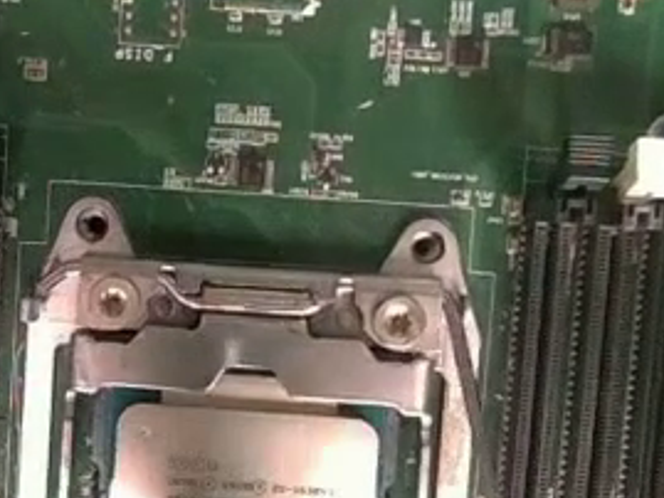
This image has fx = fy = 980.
Input: I'd like to know the distance between pixel column 307, row 496 and pixel column 598, row 430. [meters] Format: JSON
Output: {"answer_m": 0.051}
Input: Compute the depth of pixel column 220, row 149 in camera coordinates. [meters] Format: JSON
Output: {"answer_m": 0.167}
Input: please estimate depth for pixel column 448, row 85
[meters] Format: JSON
Output: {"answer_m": 0.171}
Input: Between pixel column 13, row 422 and pixel column 448, row 85, what's the distance? [meters] Format: JSON
Output: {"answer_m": 0.094}
Input: How far does the camera sit from pixel column 307, row 496? [meters] Format: JSON
Output: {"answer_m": 0.163}
Input: Estimate how far from the lens pixel column 450, row 467 is. [meters] Format: JSON
Output: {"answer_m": 0.172}
Input: Depth to pixel column 25, row 11, please. [meters] Format: JSON
Output: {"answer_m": 0.162}
Input: how far apart pixel column 220, row 149 and pixel column 25, row 11
[meters] Format: JSON
Output: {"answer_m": 0.041}
